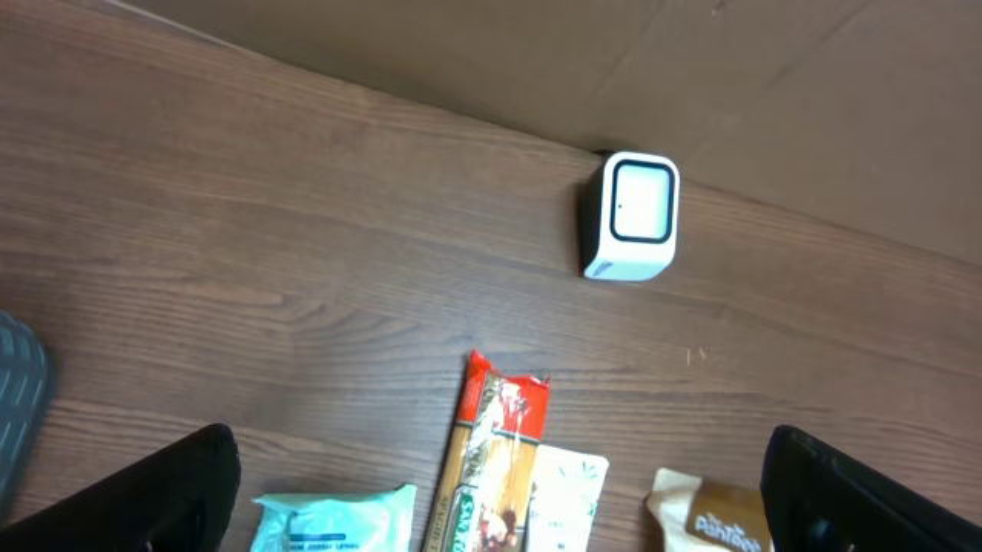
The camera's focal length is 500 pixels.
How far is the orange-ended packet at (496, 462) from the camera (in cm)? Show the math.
Real size: about 8.0 cm
Edge pixels: (448, 451), (532, 471)
Apparent size = sqrt((532 - 448)^2 + (471 - 451)^2) = 86 px
Depth = focal length * real size / apparent size = 500 * 8.0 / 86 = 46.5 cm
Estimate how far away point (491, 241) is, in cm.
54.9
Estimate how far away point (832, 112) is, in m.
0.504
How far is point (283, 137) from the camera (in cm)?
52.3
